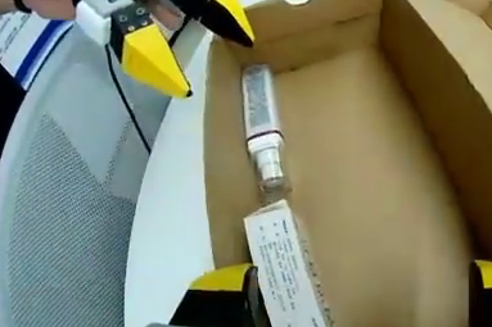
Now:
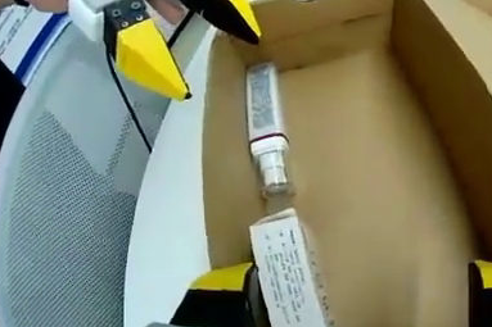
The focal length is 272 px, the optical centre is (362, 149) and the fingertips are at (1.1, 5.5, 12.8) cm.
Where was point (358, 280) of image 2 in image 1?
[353, 270]
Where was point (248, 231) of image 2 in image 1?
[243, 222]
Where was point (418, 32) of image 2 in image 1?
[405, 32]
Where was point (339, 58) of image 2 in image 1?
[331, 58]
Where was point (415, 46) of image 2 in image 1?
[403, 45]
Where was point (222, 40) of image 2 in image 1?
[219, 43]
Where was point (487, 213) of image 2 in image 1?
[479, 207]
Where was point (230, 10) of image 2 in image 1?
[226, 16]
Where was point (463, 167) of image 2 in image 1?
[453, 162]
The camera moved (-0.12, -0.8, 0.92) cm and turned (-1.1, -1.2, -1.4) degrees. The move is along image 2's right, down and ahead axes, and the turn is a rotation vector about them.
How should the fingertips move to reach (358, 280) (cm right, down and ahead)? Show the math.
Same point in image 1: (353, 270)
Lens distortion: too large to triangulate
Depth ~ 16.9 cm
Right of the camera ~ -0.3 cm
Down from the camera ~ 9.0 cm
From the fingertips = (right, down, depth) - fingertips = (-0.3, 9.0, 16.9) - (1.1, 5.5, 12.8) = (-1.4, 3.5, 4.1) cm
Between the fingers? no
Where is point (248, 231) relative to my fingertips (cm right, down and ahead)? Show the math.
Same point in image 1: (243, 222)
Lens distortion: large, but it mostly cancels out here
Corrected for the turn = (243, 222) rotated by (1.1, 1.2, 1.4) degrees = (249, 213)
Shift in y = 213 - 231 = -18 px
Pixels from centre = 213 - 149 = 64 px
Depth = (focal length * move down - pixels from centre * move ahead) / shift = (272 * (-0.8) - 64 * 0.92) / (-18) = (-217.6 - 58.88) / (-18) = -276.48 / (-18) = 15.4 cm
Right of the camera ~ -7.1 cm
Down from the camera ~ 5.2 cm
From the fingertips = (right, down, depth) - fingertips = (-7.1, 5.2, 15.4) - (1.1, 5.5, 12.8) = (-8.2, -0.3, 2.6) cm
Between the fingers? no
